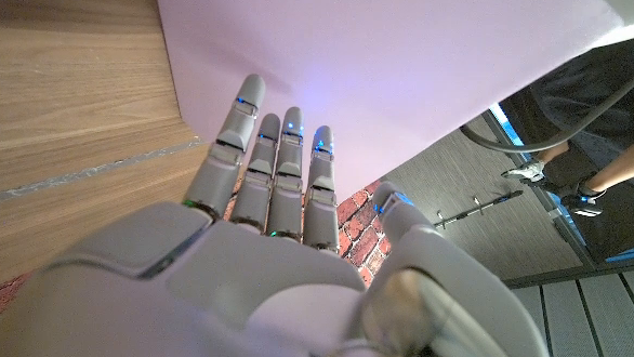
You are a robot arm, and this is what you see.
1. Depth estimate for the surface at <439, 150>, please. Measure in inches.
78.3in
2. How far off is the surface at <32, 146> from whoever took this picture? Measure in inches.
8.4in
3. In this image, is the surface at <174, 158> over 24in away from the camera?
no
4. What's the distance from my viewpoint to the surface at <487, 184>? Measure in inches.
74.4in
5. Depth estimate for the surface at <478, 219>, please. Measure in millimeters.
2015mm
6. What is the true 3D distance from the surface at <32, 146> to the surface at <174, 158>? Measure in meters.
0.172m
